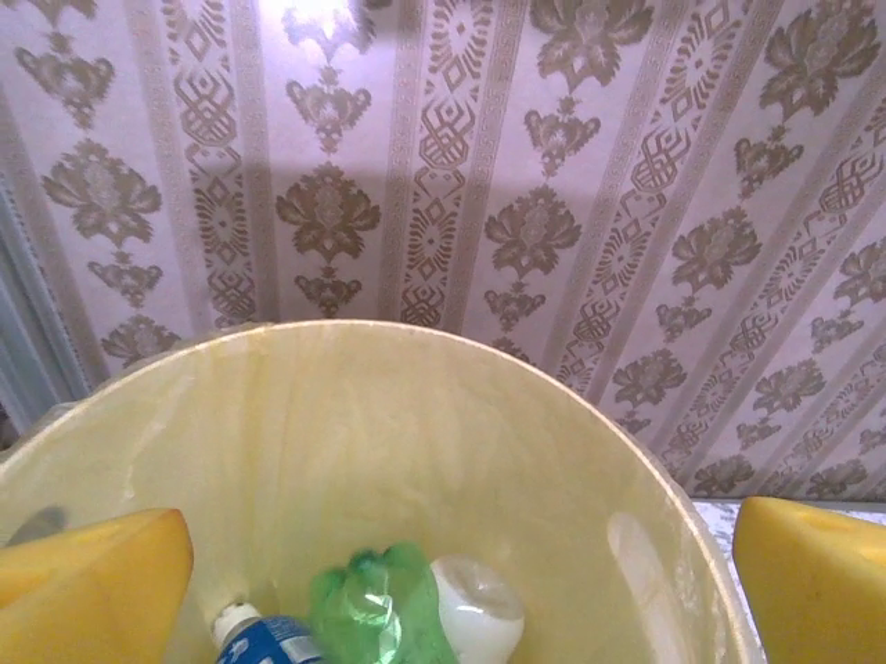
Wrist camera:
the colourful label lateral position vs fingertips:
left 0.10 metres
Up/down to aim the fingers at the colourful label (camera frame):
down
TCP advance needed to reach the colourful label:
0.13 metres
